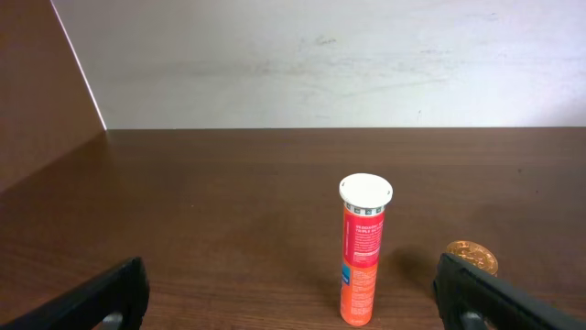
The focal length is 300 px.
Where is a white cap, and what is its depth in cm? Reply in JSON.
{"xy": [364, 189], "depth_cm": 18.8}
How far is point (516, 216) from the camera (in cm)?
35.8
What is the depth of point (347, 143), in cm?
56.0
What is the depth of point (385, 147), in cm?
53.8
